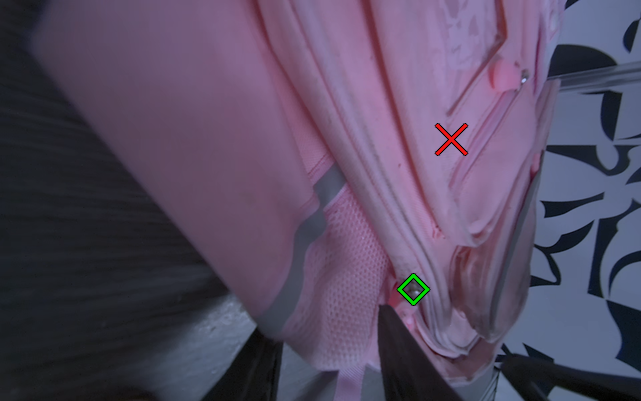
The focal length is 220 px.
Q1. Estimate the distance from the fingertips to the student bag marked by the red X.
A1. 9.1 centimeters

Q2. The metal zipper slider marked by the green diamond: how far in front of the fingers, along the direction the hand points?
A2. 2.5 centimeters

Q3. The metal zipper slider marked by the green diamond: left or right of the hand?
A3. Right

